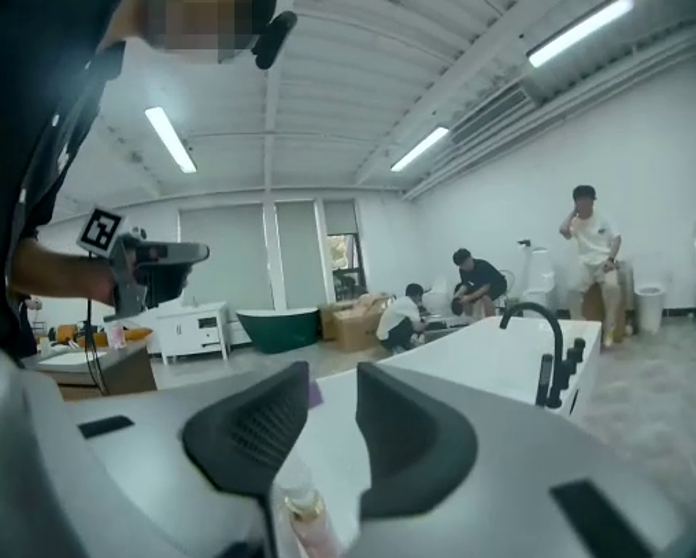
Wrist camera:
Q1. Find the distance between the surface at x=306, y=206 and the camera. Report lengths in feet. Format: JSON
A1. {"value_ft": 12.6}

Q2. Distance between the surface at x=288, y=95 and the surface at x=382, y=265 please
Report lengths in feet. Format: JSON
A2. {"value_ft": 11.2}

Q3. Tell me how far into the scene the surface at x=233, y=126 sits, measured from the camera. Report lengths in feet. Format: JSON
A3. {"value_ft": 6.2}

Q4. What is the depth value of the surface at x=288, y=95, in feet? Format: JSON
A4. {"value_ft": 5.4}

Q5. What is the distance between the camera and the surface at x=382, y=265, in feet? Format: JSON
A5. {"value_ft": 14.2}

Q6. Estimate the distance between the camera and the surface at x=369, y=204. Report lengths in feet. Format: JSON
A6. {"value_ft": 14.1}

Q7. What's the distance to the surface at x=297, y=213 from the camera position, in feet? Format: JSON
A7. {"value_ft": 12.4}

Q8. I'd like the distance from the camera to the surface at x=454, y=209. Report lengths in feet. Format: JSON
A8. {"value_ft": 12.0}

